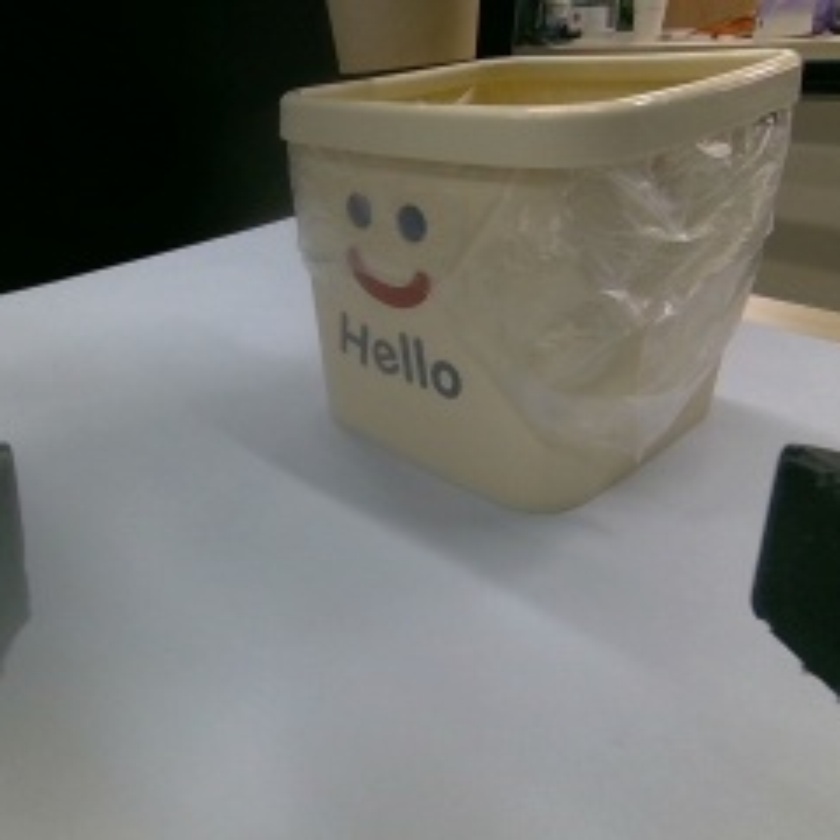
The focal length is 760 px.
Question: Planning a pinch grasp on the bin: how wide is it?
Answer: 175 millimeters.

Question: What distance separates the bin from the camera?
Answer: 239 millimeters.

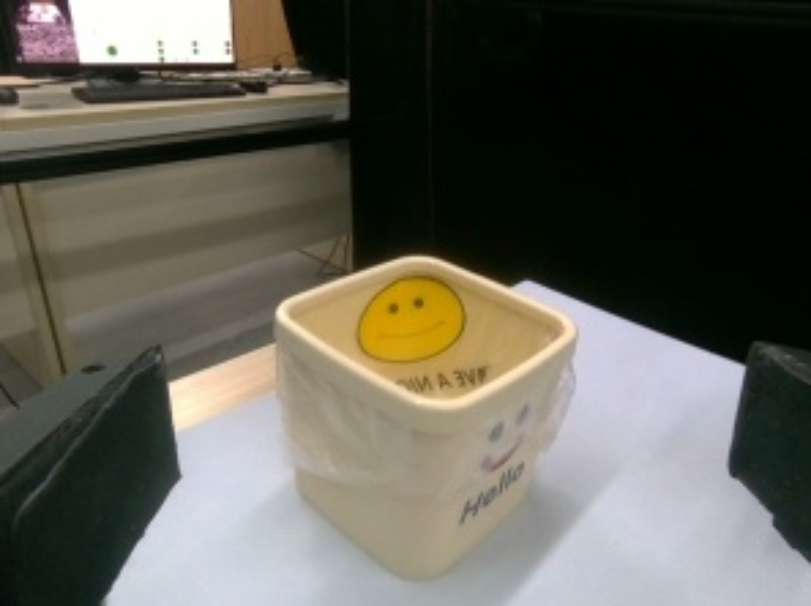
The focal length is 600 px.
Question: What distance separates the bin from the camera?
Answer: 303 millimeters.

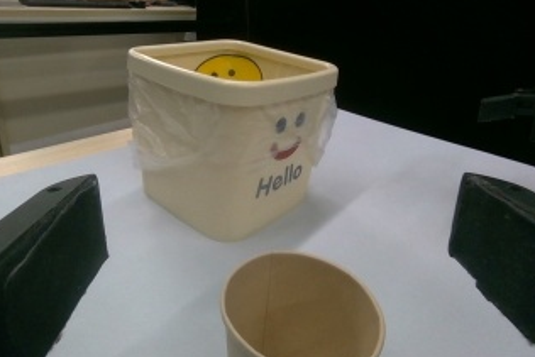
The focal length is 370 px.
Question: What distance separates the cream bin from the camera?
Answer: 279 millimeters.

